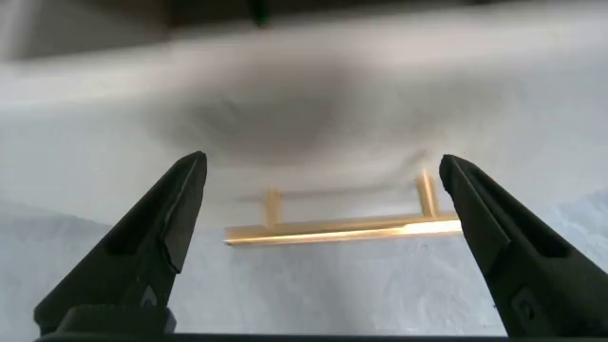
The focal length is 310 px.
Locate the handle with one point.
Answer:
[343, 228]

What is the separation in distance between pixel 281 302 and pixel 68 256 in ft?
1.56

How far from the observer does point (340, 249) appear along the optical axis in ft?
1.93

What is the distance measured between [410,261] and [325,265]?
0.16 metres

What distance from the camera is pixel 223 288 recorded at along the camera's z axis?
591 mm

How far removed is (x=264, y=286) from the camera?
0.58 meters

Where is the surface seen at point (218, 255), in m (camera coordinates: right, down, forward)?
(-0.164, 0.166, 0.613)

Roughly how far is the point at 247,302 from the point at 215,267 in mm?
93

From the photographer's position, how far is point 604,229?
540 mm

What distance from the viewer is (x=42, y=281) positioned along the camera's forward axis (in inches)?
25.70

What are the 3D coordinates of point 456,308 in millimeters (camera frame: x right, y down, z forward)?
(271, 242, 542)

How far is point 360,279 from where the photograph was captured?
56.9 cm

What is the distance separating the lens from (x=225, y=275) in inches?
23.55

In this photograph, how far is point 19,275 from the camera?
2.183 ft

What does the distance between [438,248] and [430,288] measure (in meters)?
0.07
